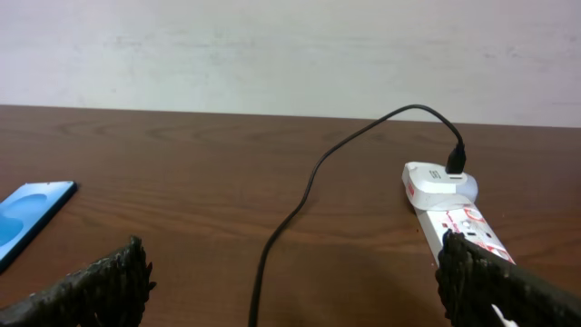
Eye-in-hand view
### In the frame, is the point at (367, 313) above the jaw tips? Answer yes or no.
No

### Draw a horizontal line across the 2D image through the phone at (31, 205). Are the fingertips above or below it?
Below

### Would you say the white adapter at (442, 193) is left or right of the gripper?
right

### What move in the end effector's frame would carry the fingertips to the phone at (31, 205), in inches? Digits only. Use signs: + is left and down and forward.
(+12.8, +5.2, +9.4)

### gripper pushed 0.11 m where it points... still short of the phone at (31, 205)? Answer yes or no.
Yes

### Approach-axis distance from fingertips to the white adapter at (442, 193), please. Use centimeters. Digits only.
20.7

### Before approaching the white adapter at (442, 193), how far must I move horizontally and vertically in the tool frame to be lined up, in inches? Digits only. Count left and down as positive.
(-6.6, +3.7)

